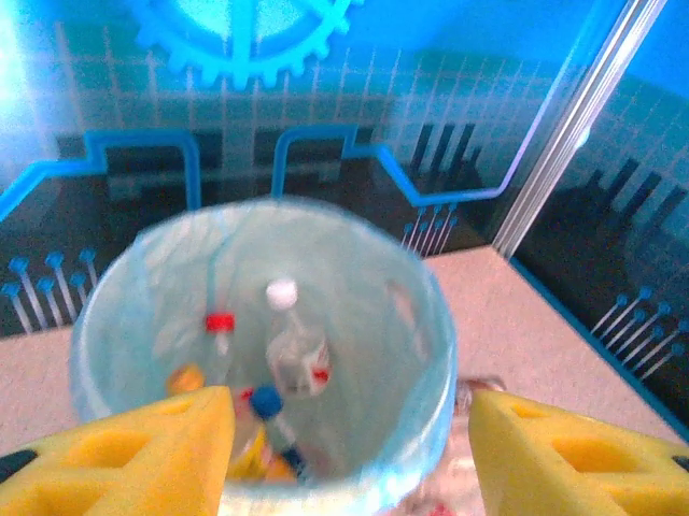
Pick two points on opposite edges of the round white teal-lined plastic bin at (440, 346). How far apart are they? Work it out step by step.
Actual size ≈ 25.1 cm
Opposite edges: (70, 356), (455, 356)
Apparent size = 455 − 70 = 385 px
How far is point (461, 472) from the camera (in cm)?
54.0
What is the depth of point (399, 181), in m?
0.697
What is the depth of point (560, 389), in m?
0.682
